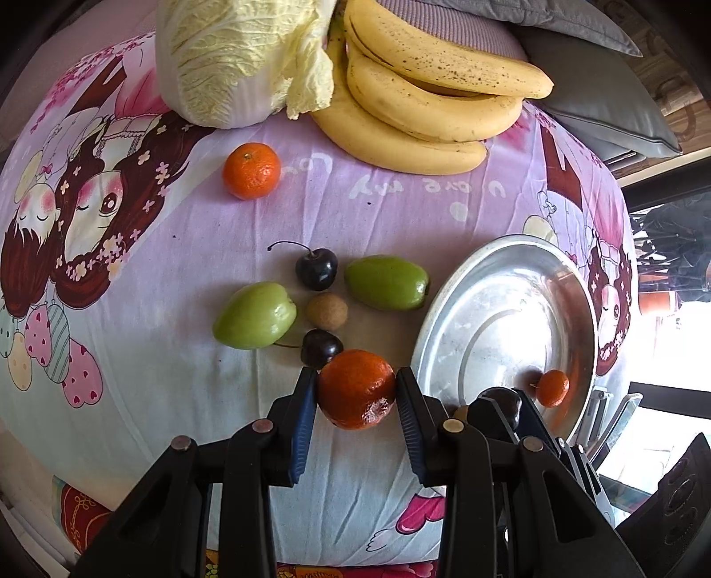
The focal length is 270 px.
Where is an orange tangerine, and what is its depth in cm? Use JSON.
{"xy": [356, 388], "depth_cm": 10.7}
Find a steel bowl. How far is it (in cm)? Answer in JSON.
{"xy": [449, 320], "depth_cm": 20.3}
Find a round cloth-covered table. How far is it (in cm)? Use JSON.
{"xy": [133, 378], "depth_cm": 15.4}
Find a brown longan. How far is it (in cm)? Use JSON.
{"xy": [326, 311], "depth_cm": 17.2}
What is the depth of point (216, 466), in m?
0.064
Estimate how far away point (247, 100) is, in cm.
12.6
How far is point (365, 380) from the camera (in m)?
0.108
